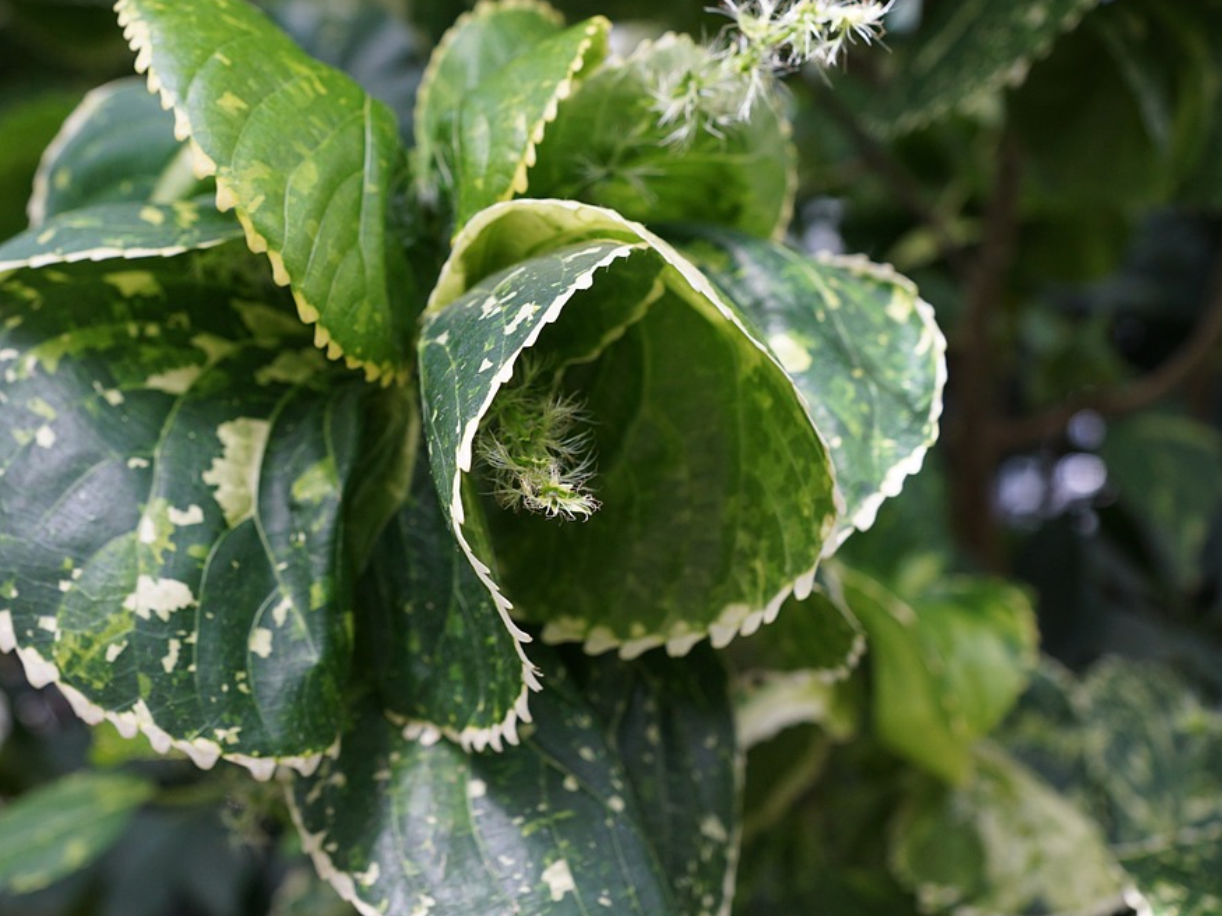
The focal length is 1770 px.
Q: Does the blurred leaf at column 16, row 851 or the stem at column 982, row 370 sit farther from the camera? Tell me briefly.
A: I'd go with the stem.
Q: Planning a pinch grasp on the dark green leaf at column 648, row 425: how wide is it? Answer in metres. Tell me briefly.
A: It measures about 0.083 metres.
